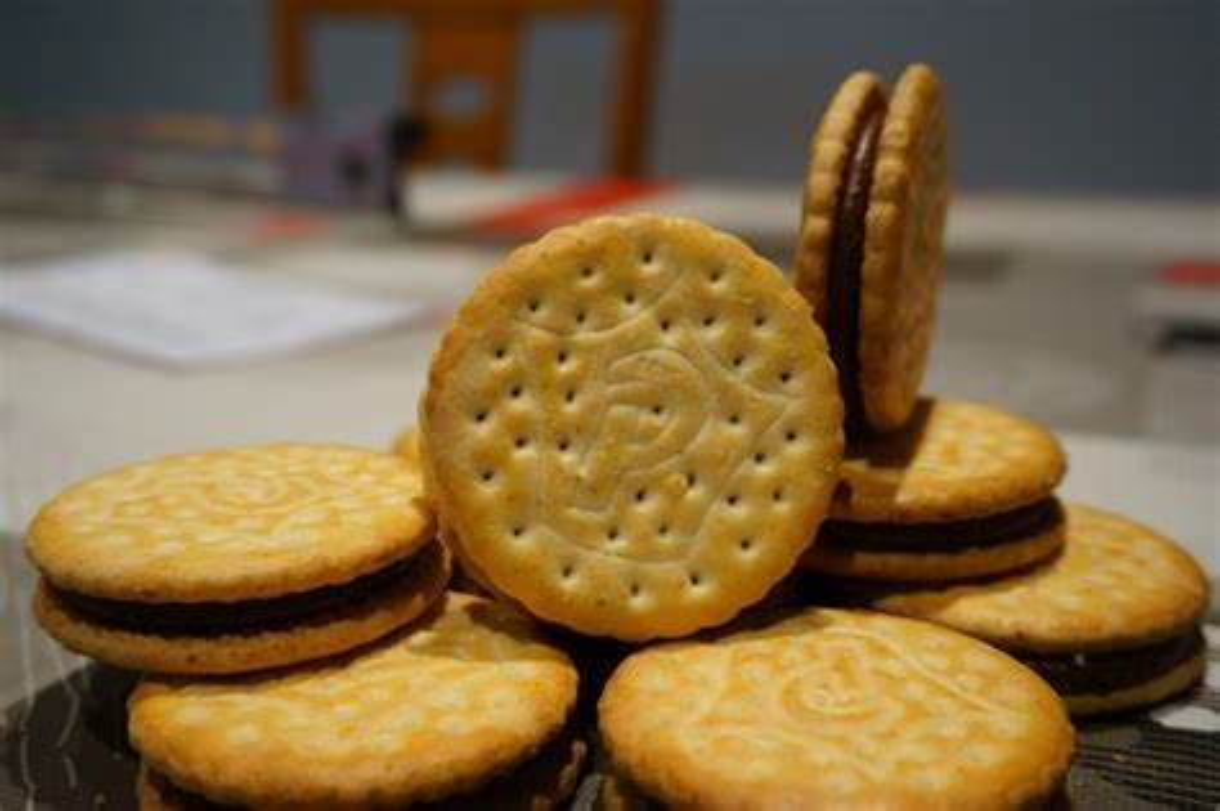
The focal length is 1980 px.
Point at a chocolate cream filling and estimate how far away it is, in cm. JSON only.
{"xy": [232, 611], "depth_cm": 31.1}
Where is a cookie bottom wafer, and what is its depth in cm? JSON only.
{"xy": [250, 642], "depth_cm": 31.1}
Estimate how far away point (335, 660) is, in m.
0.319
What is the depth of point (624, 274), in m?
0.329
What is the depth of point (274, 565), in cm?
31.2
